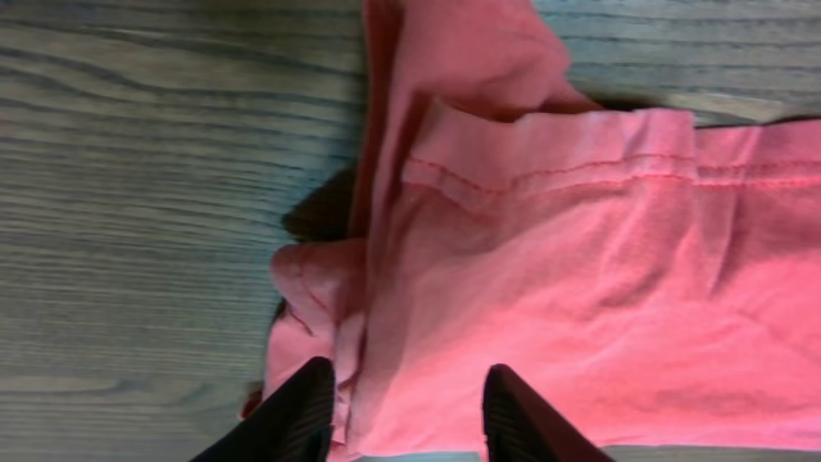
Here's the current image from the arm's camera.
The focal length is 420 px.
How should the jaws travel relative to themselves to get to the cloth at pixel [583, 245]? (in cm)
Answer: Right 5.4 cm, up 1.1 cm, forward 4.4 cm
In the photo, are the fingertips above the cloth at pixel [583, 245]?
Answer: No
